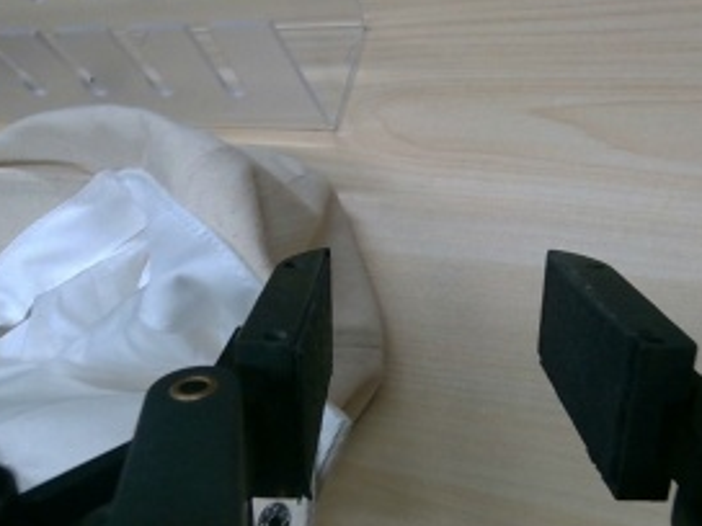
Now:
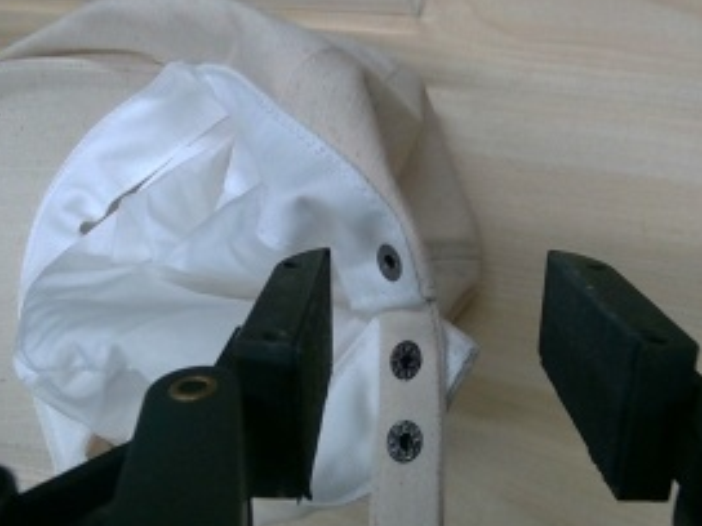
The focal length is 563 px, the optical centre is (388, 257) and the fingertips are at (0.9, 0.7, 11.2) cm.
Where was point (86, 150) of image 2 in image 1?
[12, 255]
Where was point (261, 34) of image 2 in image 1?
[165, 137]
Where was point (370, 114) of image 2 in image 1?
[251, 201]
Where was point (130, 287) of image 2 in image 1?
[28, 384]
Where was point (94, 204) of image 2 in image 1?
[12, 308]
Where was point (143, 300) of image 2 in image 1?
[35, 394]
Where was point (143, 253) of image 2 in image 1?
[49, 351]
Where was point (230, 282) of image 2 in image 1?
[126, 372]
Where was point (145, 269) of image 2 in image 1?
[49, 366]
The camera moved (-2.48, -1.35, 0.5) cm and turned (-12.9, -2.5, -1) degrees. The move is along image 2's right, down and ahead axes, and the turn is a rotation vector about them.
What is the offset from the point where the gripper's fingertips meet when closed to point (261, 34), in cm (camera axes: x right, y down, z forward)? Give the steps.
Same point in image 1: (165, 137)
Lens distortion: small
Corrected for the turn = (165, 137) rotated by (12.9, 2.5, 1) degrees = (180, -5)
Parallax in x = 180 - 261 = -81 px
Pixels from centre = 180 - 388 = -208 px
Depth = (focal length × move right - pixels from centre × move ahead) / parallax = (563 × (-2.48) - (-208) × 0.5) / (-81) = (-1396.24 - (-104)) / (-81) = -1292.24 / (-81) = 16.0 cm
Right of the camera = (x - centre x) × depth / focal length = (261 - 388) × 16.0 / 563 = -3.6 cm
Down from the camera = (y - centre y) × depth / focal length = (34 - 257) × 16.0 / 563 = -6.3 cm
From the fingertips = (right, down, depth) - fingertips = (-3.6, -6.3, 16.0) - (0.9, 0.7, 11.2) = (-4.5, -7.0, 4.8) cm
Between the fingers? no
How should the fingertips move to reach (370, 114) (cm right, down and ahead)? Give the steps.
Same point in image 1: (251, 201)
Lens distortion: small
Corrected for the turn = (251, 201) rotated by (12.9, 2.5, 1) degrees = (273, 67)
Parallax in x = 273 - 370 = -97 px
Pixels from centre = 273 - 388 = -115 px
Depth = (focal length × move right - pixels from centre × move ahead) / parallax = (563 × (-2.48) - (-115) × 0.5) / (-97) = (-1396.24 - (-57.5)) / (-97) = -1338.74 / (-97) = 13.8 cm
Right of the camera = (x - centre x) × depth / focal length = (370 - 388) × 13.8 / 563 = -0.4 cm
Down from the camera = (y - centre y) × depth / focal length = (114 - 257) × 13.8 / 563 = -3.5 cm
From the fingertips = (right, down, depth) - fingertips = (-0.4, -3.5, 13.8) - (0.9, 0.7, 11.2) = (-1.3, -4.2, 2.6) cm
Between the fingers? no
